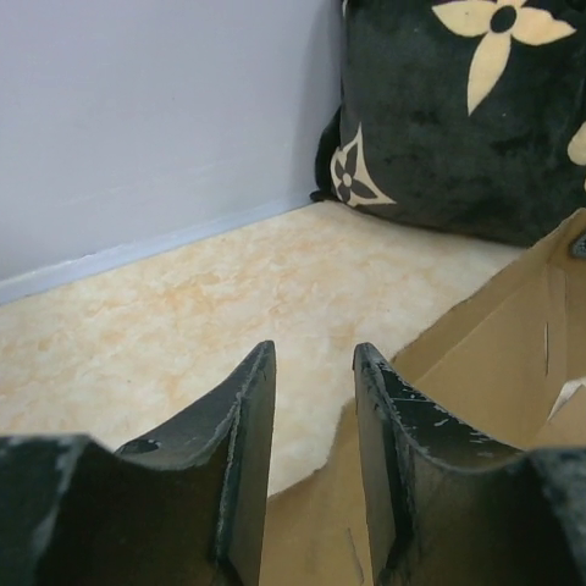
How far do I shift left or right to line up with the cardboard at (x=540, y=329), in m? 0.181 meters to the right.
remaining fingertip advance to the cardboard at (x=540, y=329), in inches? 5.9 inches.
